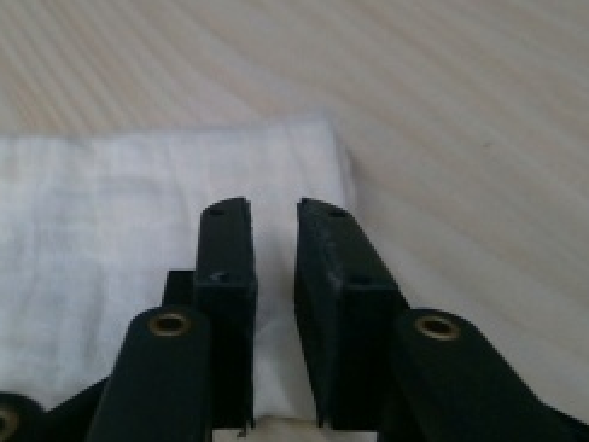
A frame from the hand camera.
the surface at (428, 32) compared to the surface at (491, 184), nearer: The surface at (491, 184).
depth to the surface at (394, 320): 7.5 centimeters.
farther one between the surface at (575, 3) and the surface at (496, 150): The surface at (575, 3).
